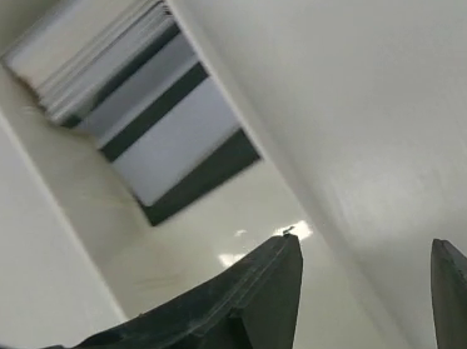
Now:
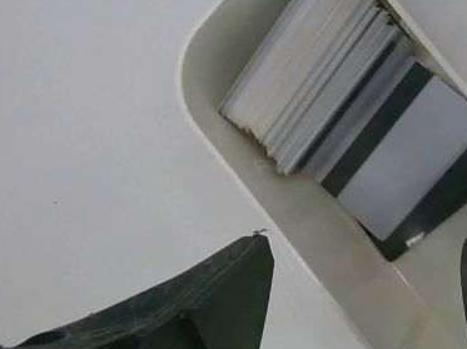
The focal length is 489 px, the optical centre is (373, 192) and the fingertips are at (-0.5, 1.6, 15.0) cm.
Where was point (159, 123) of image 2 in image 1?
out of view
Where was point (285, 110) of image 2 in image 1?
[64, 68]
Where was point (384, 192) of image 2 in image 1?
[155, 165]
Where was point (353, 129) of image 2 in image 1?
[135, 107]
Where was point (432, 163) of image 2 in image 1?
[198, 146]
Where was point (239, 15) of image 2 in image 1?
out of view
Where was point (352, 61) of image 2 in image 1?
[131, 38]
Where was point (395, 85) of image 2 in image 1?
[178, 77]
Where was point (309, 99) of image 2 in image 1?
[88, 62]
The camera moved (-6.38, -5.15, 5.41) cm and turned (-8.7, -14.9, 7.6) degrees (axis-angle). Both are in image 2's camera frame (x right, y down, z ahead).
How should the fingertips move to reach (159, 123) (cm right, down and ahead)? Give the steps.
Match in image 1: out of view, so can't triangulate
Depth: about 31.3 cm
Right of the camera = (x - centre x) * depth / focal length = (159 - 373) * 31.3 / 489 = -13.7 cm
Down from the camera = (y - centre y) * depth / focal length = (123 - 192) * 31.3 / 489 = -4.4 cm
From the fingertips = (right, down, depth) - fingertips = (-13.7, -4.4, 31.3) - (-0.5, 1.6, 15.0) = (-13.2, -6.0, 16.3) cm
Between the fingers? no
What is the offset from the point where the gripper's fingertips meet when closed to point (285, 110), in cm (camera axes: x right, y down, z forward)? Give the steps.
Match in image 1: (64, 68)
Lens distortion: small
Corrected for the turn = (64, 68) rotated by (8.7, 14.9, -7.6) degrees = (194, 37)
Parallax in x = 194 - 285 = -91 px
Pixels from centre = 194 - 373 = -179 px
Depth = (focal length * move right - pixels from centre * move ahead) / parallax = (489 * (-6.38) - (-179) * 5.41) / (-91) = (-3119.82 - (-968.39)) / (-91) = -2151.43 / (-91) = 23.6 cm
Right of the camera = (x - centre x) * depth / focal length = (285 - 373) * 23.6 / 489 = -4.2 cm
Down from the camera = (y - centre y) * depth / focal length = (110 - 192) * 23.6 / 489 = -4.0 cm
From the fingertips = (right, down, depth) - fingertips = (-4.2, -4.0, 23.6) - (-0.5, 1.6, 15.0) = (-3.7, -5.6, 8.6) cm
Between the fingers? no
